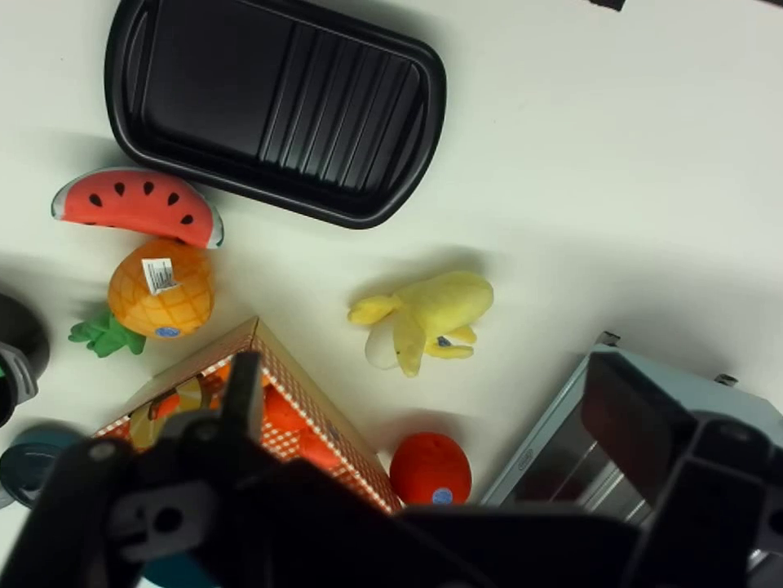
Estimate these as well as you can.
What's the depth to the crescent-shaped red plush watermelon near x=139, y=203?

47.8 centimeters

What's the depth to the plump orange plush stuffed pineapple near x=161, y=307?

47.4 centimeters

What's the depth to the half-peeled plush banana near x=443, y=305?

51.1 centimeters

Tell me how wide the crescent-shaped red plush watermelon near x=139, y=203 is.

5.0 centimeters

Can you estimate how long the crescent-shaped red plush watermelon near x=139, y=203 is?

12.3 centimeters

